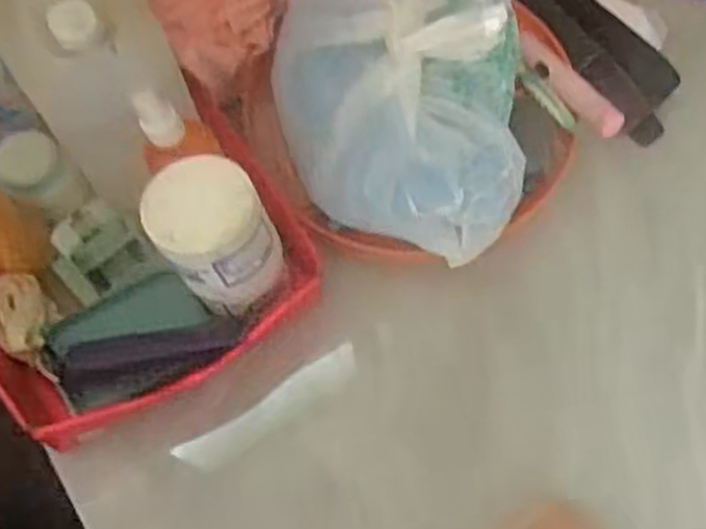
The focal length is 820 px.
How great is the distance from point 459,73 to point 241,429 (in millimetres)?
331

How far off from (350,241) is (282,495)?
208mm

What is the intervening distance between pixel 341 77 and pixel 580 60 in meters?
0.242

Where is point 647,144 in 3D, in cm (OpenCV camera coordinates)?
(27.0, -11.1, 73.0)

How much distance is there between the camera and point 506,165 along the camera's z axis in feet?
2.088

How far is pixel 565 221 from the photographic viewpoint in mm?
689

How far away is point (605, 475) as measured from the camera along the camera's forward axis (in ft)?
2.034

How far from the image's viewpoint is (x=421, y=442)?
0.656 m

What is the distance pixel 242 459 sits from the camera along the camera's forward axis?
66.2cm

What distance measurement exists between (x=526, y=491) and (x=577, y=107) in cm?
33.1

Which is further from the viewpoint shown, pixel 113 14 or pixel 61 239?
pixel 61 239

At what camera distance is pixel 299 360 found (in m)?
0.680

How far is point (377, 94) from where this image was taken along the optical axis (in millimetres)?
627

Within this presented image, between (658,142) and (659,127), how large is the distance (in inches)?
0.63

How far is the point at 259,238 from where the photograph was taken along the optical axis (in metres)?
0.616

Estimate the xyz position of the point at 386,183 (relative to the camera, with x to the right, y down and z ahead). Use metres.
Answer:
(0.026, -0.062, 0.628)

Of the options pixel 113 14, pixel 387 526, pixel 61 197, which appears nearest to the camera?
pixel 113 14

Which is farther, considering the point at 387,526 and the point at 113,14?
the point at 387,526

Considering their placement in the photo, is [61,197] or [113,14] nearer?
[113,14]

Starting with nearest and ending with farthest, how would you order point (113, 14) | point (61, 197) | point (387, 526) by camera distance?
point (113, 14) < point (387, 526) < point (61, 197)

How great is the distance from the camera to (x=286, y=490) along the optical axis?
65.4cm

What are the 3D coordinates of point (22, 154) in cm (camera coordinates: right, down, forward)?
(-26.8, -9.1, 72.0)

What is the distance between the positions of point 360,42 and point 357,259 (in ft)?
0.572
